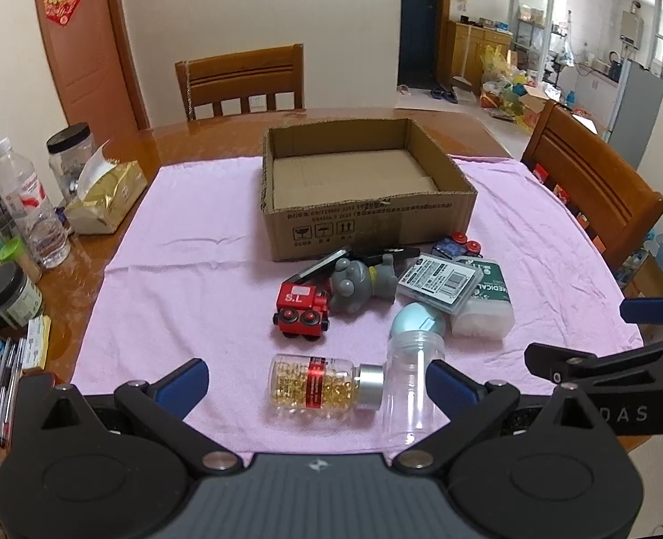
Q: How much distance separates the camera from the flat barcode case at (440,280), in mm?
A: About 323mm.
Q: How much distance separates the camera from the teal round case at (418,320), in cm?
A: Close to 31.2cm.
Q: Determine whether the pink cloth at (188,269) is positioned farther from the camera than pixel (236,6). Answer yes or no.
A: no
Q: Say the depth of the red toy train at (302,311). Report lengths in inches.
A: It's roughly 12.4in from the lens.
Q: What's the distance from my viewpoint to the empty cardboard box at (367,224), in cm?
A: The depth is 37.0cm.
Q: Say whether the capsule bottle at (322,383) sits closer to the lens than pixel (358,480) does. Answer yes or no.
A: no
